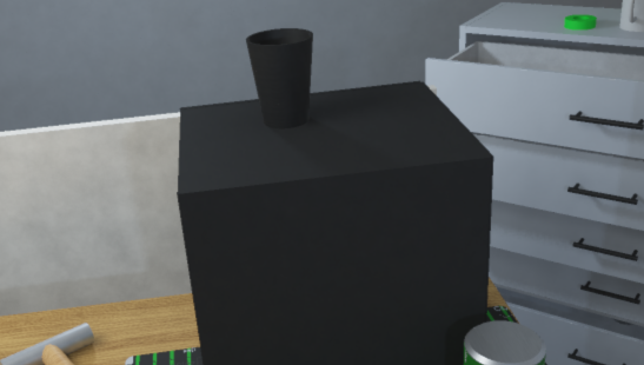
Question: In three-dimensional space, how far apart are point (475, 139) and the cup seen at (283, 74)?
a. 20 centimeters
b. 14 centimeters
c. 9 centimeters
d. 30 centimeters
Answer: a. 20 centimeters

Question: Which has the lower depth value, point (436, 108) or point (539, 324)?
a. point (436, 108)
b. point (539, 324)
Answer: a. point (436, 108)

Question: What's the camera-distance offset of point (1, 298) beyond the cup seen at (283, 74)?
a. 88 centimeters
b. 48 centimeters
Answer: b. 48 centimeters

Question: How far does point (376, 283) lie from the point of view of this shot?
a. 157 centimeters
b. 18 centimeters
c. 37 centimeters
d. 77 centimeters
Answer: d. 77 centimeters

